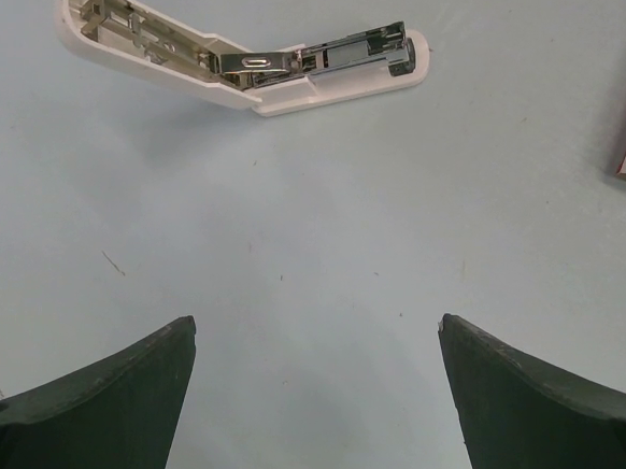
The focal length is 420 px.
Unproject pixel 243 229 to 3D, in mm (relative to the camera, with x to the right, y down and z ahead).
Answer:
(-42, -3, 259)

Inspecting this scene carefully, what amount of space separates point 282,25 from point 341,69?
2.71 inches

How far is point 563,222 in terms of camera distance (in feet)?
0.67

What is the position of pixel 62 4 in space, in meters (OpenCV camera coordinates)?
(-0.096, -0.088, 0.162)

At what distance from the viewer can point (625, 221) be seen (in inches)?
7.68

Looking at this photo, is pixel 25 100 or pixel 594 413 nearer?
pixel 594 413

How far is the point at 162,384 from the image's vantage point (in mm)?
117

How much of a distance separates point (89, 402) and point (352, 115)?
0.657 feet

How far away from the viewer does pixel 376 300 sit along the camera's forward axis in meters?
0.23

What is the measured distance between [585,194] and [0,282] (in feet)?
1.30

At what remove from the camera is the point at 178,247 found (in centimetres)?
27.3

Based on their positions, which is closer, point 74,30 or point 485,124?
point 74,30

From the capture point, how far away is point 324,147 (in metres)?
0.24

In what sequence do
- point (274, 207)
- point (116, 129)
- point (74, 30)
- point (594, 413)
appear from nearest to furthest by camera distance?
point (594, 413), point (74, 30), point (274, 207), point (116, 129)

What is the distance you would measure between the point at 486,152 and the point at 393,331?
10.7cm

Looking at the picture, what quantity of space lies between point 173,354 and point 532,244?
175 mm

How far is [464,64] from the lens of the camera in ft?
0.73

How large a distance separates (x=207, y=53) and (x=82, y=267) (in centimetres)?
17.9

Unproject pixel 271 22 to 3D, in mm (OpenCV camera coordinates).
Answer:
(-26, -131, 261)

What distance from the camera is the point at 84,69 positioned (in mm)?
306

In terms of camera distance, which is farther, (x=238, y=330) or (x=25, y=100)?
(x=25, y=100)

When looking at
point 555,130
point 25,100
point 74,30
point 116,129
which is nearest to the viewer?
point 74,30

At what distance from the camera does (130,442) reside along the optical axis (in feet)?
0.32
